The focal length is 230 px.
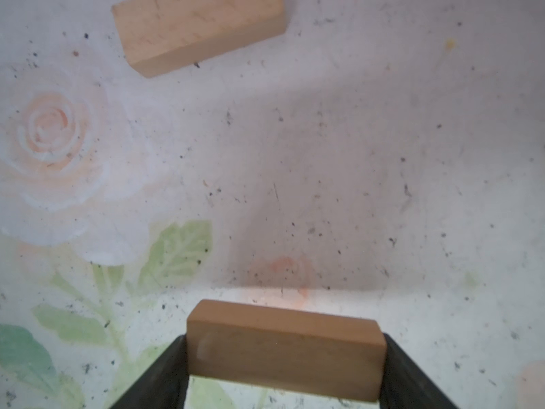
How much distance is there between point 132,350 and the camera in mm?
137

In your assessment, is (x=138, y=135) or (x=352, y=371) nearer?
(x=352, y=371)

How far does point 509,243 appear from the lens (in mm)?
114

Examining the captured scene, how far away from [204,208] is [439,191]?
125 millimetres

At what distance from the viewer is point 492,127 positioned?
0.111 m

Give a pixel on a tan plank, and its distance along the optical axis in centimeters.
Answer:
[285, 350], 8.1 centimeters

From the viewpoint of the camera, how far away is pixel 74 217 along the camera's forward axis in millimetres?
134

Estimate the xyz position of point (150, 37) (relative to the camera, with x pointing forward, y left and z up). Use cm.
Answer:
(10.9, 5.4, 7.0)

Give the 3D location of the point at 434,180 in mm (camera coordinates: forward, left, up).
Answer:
(115, -85, 12)

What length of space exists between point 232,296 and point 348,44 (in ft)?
0.452

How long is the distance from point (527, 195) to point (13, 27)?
0.278 metres

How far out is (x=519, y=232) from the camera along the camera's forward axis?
0.113 meters

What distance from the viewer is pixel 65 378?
142mm

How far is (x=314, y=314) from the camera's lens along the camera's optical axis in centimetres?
9.0

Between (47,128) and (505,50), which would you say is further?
(47,128)

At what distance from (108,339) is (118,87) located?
134 millimetres

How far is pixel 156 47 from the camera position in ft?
0.358

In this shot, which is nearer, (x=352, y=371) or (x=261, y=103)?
(x=352, y=371)
